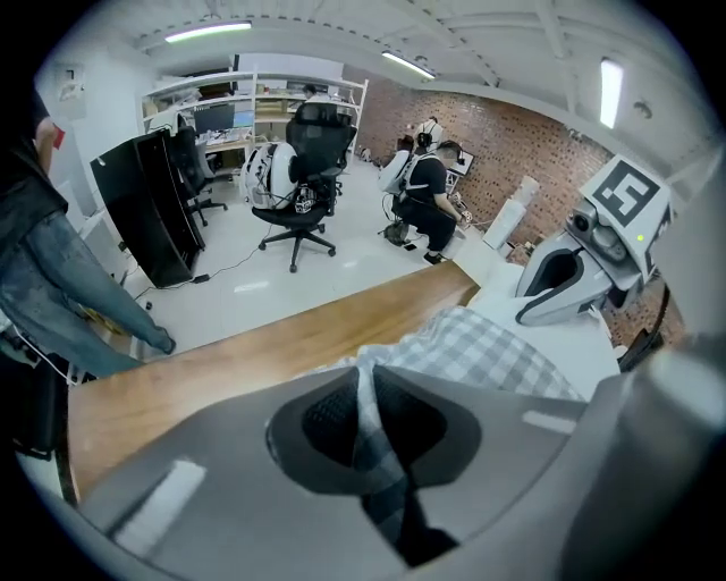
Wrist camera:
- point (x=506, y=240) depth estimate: 232.5 cm
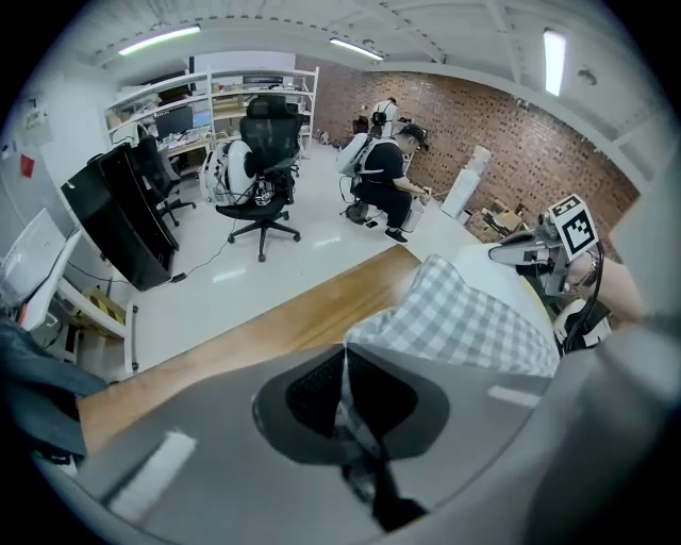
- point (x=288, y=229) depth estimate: 137.3 cm
